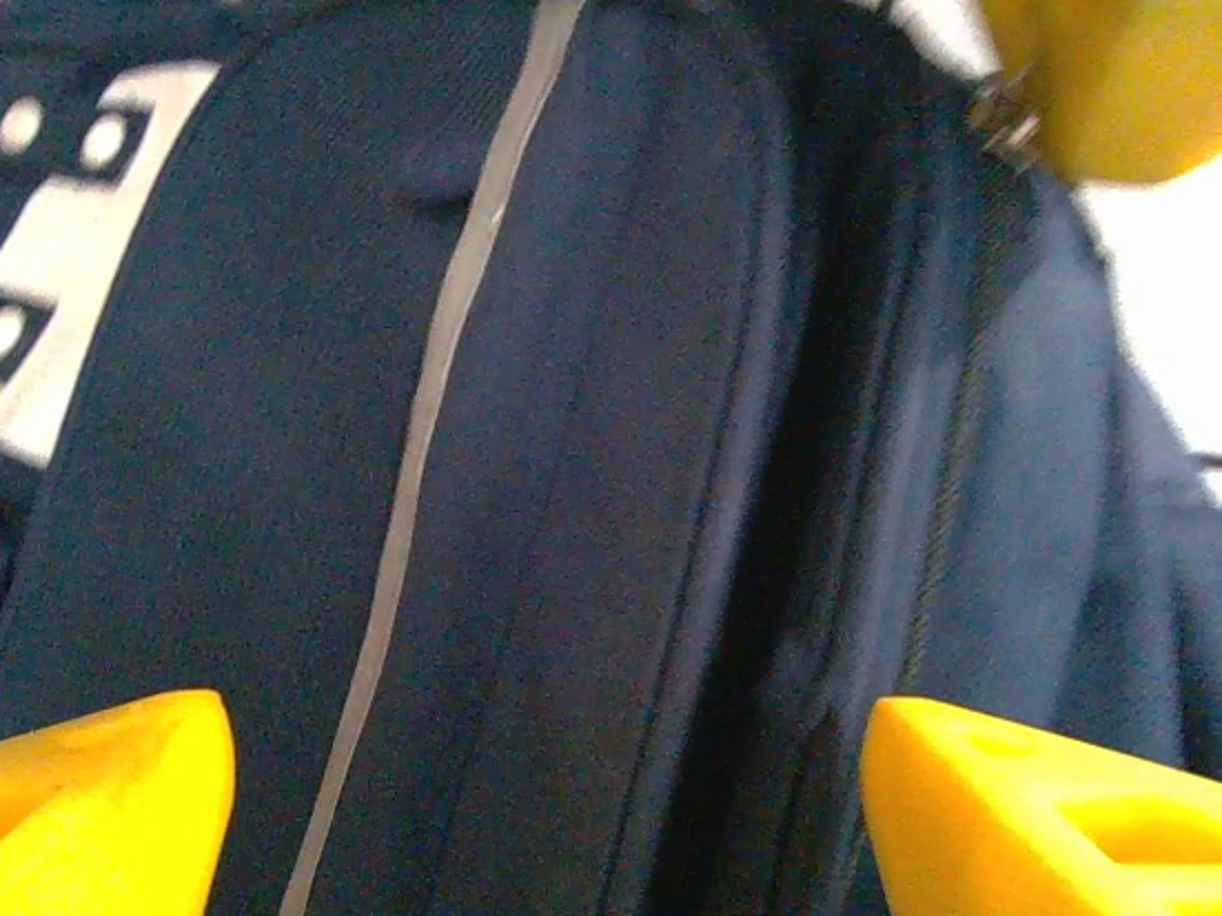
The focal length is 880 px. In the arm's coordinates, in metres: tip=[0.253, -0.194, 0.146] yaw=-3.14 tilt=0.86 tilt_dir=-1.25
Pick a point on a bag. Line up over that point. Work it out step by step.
Bag: at (548, 384)
Going straight down, the gripper lands at: (605, 743)
Offset right in the picture ≈ -0.009 m
Offset up in the picture ≈ 0.054 m
Picture right, in the arm's axes = (cos(yaw), sin(yaw)) = (cos(-3.14), sin(-3.14)) = (-1.000, -0.002)
Picture up, in the arm's axes = (-sin(yaw), cos(yaw)) = (0.002, -1.000)
Move = offset right × picture right + offset up × picture up = -0.009 × (-1.000, -0.002) + 0.054 × (0.002, -1.000) = (0.009, -0.054) m
New position = tip + move = (0.253, -0.194) + (0.009, -0.054) = (0.262, -0.248) m
Length of the move = √(0.009² + (-0.054)²) = 0.055 m
Lined up before moving (within 0.02 m)? 0.055 ≥ 0.02, so no
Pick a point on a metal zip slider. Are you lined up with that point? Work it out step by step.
Metal zip slider: at (1003, 118)
Going straight down, the gripper lands at: (605, 743)
Offset right in the picture ≈ 0.061 m
Offset up in the picture ≈ 0.084 m
Picture right, in the arm's axes = (cos(yaw), sin(yaw)) = (cos(-3.14), sin(-3.14)) = (-1.000, -0.002)
Picture up, in the arm's axes = (-sin(yaw), cos(yaw)) = (0.002, -1.000)
Move = offset right × picture right + offset up × picture up = 0.061 × (-1.000, -0.002) + 0.084 × (0.002, -1.000) = (-0.061, -0.084) m
New position = tip + move = (0.253, -0.194) + (-0.061, -0.084) = (0.192, -0.278) m
Length of the move = √((-0.061)² + (-0.084)²) = 0.104 m
Lined up (within 0.02 m)? 0.104 ≥ 0.02, so no
